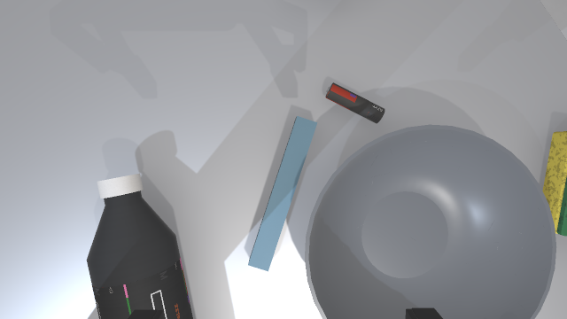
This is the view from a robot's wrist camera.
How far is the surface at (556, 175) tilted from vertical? Around 0 deg
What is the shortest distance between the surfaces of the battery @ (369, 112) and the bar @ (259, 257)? Around 2.3 centimetres
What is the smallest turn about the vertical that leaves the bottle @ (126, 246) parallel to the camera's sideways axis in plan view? Around 79 deg
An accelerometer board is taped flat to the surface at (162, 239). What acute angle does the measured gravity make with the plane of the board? Around 20 deg
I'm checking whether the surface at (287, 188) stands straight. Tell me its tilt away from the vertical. Around 90 deg
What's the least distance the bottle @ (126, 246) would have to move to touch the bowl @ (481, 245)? Around 9.7 centimetres
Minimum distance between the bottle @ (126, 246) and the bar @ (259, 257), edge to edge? Around 5.1 centimetres
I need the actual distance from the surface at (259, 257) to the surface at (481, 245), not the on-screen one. Around 19.1 centimetres
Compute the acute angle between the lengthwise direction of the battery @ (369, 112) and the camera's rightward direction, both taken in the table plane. Around 26 deg
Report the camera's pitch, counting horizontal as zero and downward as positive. Around 87 deg
